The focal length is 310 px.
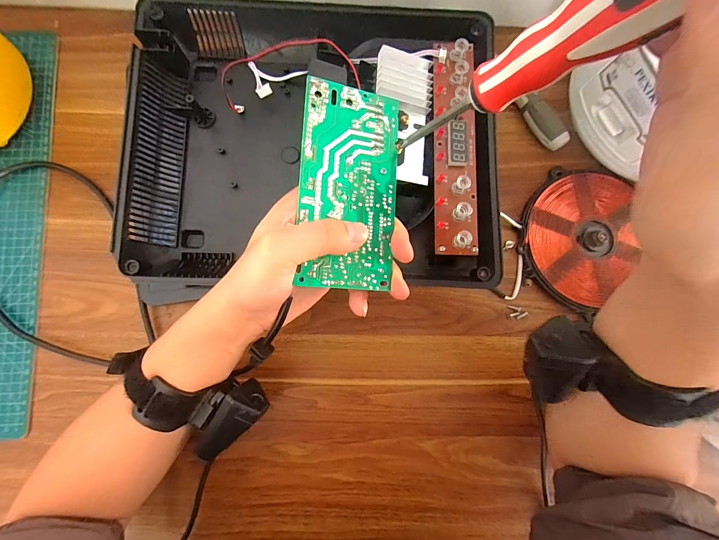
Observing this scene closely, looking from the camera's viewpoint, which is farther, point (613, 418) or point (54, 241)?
point (54, 241)

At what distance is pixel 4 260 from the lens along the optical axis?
0.338 meters

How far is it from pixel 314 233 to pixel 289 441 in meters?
0.242

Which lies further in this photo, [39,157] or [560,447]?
[39,157]

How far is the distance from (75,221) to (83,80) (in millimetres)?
172

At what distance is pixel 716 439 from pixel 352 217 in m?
0.404

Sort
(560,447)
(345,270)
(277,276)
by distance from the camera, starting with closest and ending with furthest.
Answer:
(277,276), (345,270), (560,447)

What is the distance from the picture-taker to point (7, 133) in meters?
0.337

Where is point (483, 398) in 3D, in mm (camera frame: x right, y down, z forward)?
(133, 138, 333)

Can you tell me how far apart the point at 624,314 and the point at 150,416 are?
0.319 metres

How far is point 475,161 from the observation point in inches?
11.63

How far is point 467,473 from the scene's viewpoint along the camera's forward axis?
323 millimetres

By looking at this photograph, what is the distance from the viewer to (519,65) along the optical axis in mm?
139

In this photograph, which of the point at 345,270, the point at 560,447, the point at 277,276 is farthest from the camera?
the point at 560,447

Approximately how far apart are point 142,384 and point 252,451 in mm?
145

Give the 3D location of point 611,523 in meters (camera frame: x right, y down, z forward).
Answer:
(0.166, 0.167, 0.206)

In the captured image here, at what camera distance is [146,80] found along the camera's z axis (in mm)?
298

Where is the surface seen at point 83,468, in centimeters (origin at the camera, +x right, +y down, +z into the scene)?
(-20.1, 14.5, 22.7)

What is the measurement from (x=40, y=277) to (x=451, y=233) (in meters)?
0.438

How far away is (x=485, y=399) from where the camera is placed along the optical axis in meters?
0.332

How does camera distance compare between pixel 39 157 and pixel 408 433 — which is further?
pixel 39 157

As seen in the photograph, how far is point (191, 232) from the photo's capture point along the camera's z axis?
31.8 cm

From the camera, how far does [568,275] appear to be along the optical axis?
1.119 ft
